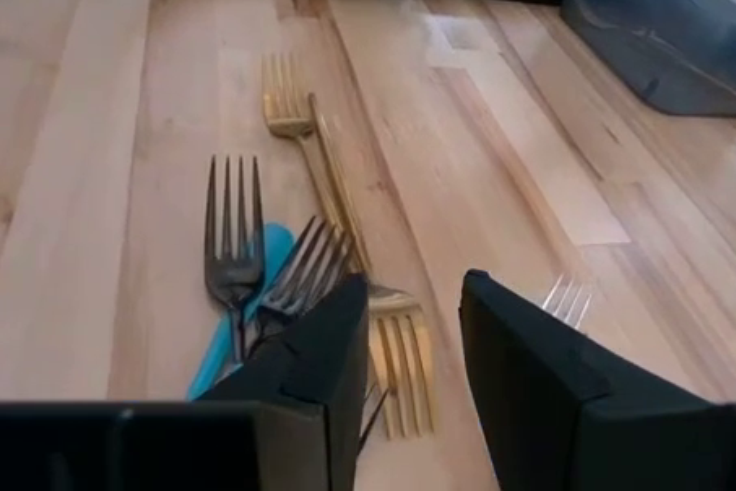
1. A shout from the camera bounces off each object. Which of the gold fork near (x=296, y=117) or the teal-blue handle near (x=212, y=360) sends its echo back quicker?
the teal-blue handle
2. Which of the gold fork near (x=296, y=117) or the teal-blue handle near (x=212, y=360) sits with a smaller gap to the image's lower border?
the teal-blue handle
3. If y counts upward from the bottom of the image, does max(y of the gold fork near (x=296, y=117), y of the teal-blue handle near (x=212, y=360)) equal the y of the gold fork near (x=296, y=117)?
yes
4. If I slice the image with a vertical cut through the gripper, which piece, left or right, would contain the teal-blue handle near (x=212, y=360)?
left
